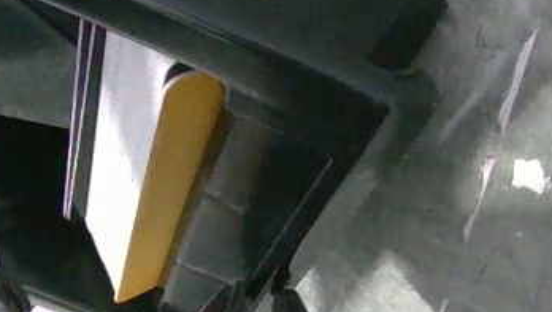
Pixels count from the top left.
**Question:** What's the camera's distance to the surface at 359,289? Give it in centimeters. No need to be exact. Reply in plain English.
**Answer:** The camera is separated from the surface at 359,289 by 17cm.

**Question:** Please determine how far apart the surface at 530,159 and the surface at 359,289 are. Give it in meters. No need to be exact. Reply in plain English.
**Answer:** The distance from the surface at 530,159 to the surface at 359,289 is 0.07m.

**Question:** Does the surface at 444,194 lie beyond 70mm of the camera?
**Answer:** yes

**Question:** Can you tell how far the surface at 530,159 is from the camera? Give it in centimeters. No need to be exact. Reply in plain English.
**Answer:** The surface at 530,159 has a depth from the camera of 11cm.

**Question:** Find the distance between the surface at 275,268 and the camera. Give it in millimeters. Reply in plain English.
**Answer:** The camera sees the surface at 275,268 at a depth of 141mm.

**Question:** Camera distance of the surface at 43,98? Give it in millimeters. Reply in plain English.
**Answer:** The surface at 43,98 sits 160mm from the camera.

